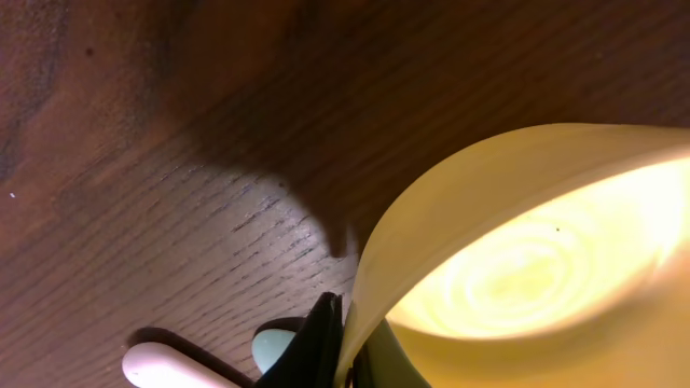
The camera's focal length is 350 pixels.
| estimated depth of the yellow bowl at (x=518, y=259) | 0.10 metres. |
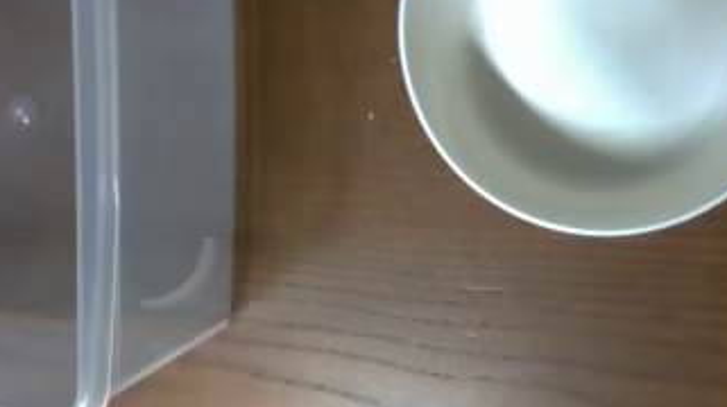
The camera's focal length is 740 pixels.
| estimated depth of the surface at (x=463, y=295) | 0.26 metres. |
